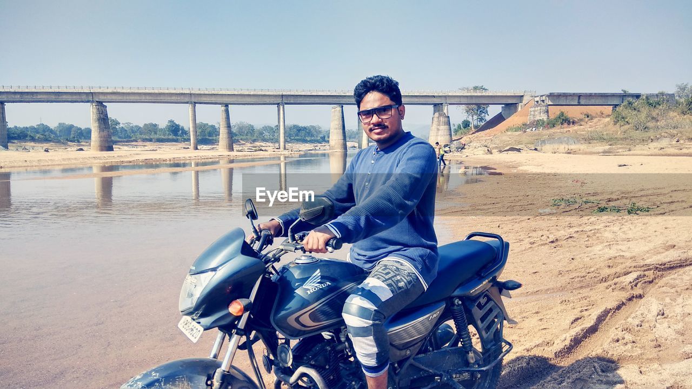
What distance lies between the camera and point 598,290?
4.94m

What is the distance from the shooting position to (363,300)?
227cm

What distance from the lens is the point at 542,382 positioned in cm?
335

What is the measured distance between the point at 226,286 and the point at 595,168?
20.3m

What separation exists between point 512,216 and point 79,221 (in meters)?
9.56

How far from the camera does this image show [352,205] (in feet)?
10.2

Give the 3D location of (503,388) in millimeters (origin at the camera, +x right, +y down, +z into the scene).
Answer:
(1149, 1417, 3334)

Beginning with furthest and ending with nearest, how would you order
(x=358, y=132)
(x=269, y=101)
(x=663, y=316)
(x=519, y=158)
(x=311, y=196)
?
(x=358, y=132)
(x=269, y=101)
(x=519, y=158)
(x=663, y=316)
(x=311, y=196)

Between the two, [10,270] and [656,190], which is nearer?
[10,270]

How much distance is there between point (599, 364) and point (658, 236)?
173 inches

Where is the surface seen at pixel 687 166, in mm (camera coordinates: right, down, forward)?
(12024, -979, 16031)

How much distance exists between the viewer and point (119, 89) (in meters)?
56.5

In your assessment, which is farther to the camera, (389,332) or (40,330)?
(40,330)

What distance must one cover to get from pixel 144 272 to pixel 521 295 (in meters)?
4.83

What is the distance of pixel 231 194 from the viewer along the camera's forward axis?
1496 cm

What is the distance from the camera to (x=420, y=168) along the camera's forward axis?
2533mm

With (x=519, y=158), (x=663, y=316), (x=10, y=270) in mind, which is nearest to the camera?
(x=663, y=316)

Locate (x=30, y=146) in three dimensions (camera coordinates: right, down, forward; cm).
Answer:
(-4554, -698, 6581)

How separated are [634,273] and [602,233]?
240 centimetres

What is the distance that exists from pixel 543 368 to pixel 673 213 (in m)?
6.91

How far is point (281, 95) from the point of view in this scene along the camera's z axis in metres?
61.9

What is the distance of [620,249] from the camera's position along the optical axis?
639 centimetres
